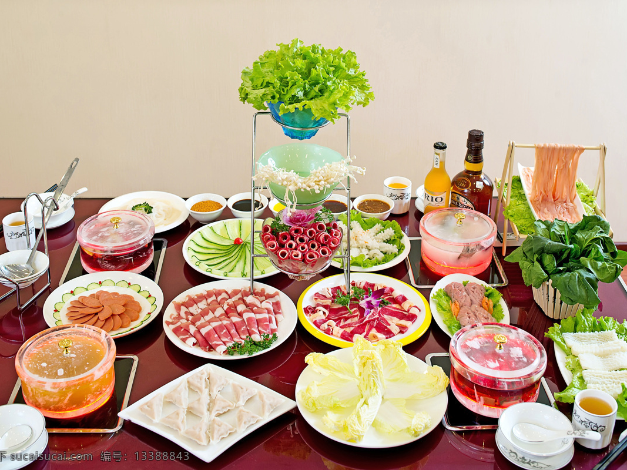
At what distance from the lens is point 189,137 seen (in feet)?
14.3

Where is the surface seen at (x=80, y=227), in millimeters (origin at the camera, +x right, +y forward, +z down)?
(-1017, 2557, -35)

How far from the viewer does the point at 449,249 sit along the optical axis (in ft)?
8.04

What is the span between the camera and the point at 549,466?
1.61m

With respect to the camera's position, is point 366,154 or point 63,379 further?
point 366,154

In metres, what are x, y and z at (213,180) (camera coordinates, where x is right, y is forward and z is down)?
(-0.77, 4.54, -0.42)

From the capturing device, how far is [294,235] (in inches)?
82.0

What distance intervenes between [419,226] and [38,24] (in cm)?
305

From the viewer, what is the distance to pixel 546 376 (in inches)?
77.4

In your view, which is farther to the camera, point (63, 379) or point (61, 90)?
point (61, 90)

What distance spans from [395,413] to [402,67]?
2.94 m

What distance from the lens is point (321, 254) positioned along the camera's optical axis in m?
2.06

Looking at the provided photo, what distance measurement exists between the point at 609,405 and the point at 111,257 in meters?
1.96

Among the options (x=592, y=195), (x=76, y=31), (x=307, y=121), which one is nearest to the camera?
(x=307, y=121)

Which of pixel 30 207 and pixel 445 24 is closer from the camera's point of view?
pixel 30 207

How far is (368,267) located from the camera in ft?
8.28

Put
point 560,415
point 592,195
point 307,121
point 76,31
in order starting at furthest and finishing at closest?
point 76,31 → point 592,195 → point 307,121 → point 560,415

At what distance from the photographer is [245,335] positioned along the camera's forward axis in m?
2.07

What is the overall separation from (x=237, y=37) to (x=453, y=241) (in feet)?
7.75

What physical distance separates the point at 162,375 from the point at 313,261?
64 cm

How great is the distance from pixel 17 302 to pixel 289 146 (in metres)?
1.24

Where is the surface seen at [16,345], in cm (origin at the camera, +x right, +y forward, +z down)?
(-107, 211, 40)

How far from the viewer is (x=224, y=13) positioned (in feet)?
13.0
